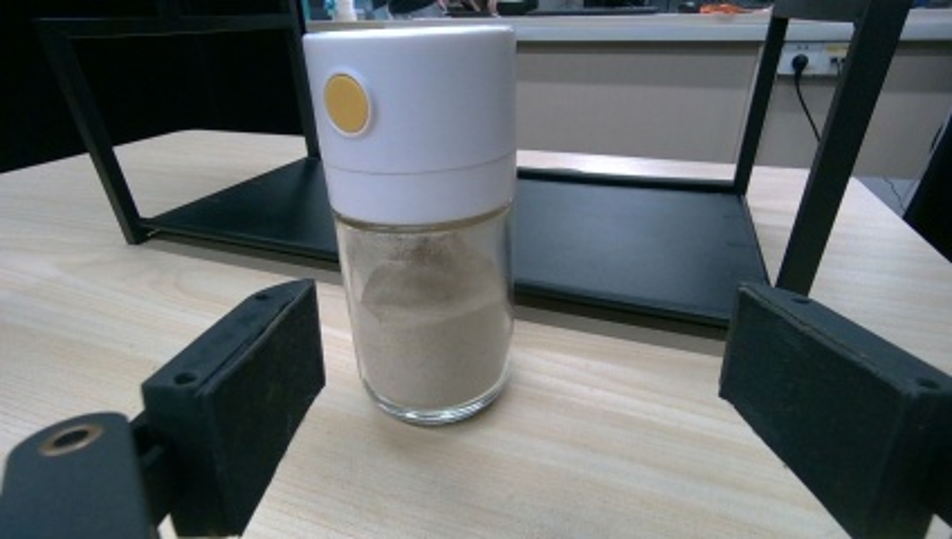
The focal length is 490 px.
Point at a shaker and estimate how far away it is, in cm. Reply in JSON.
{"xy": [412, 84], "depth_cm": 11.2}
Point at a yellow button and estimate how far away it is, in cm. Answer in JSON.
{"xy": [344, 95], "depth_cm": 11.5}
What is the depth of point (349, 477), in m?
0.159
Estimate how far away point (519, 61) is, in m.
1.522
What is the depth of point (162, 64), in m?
1.276
